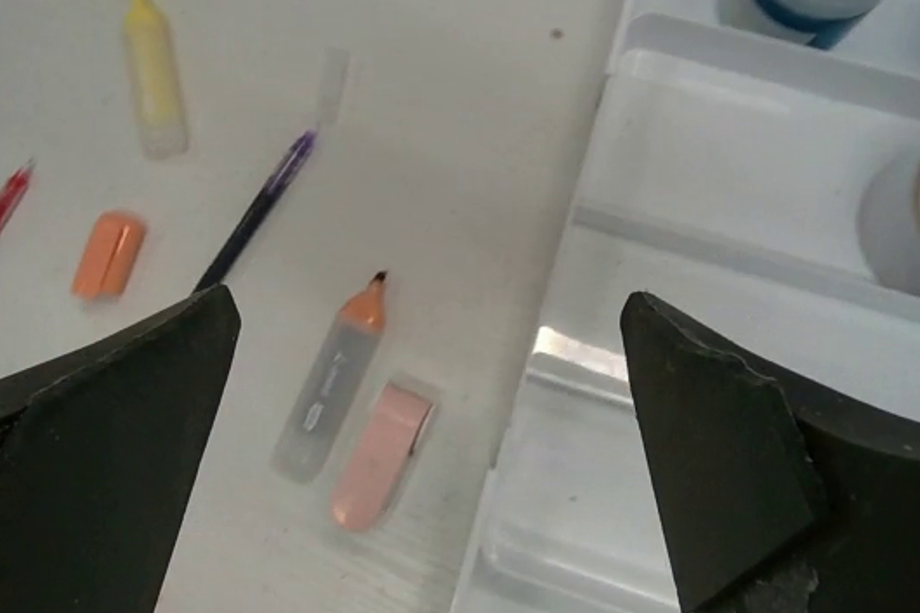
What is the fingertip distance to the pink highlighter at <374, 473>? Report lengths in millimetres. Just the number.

168

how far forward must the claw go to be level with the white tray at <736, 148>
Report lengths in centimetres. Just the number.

17.1

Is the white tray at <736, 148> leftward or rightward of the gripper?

right

